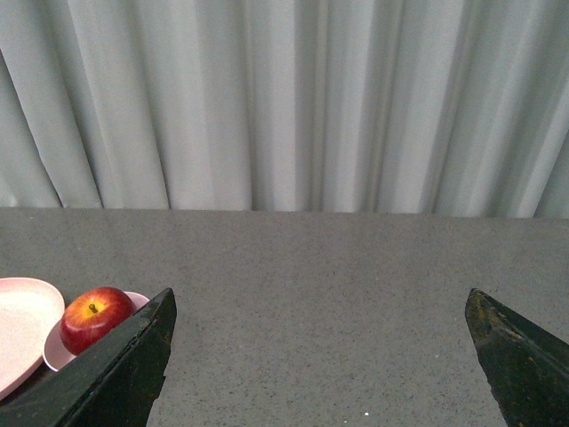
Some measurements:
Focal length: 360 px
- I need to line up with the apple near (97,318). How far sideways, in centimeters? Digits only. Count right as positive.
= -21
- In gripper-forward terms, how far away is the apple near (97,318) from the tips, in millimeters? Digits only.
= 191
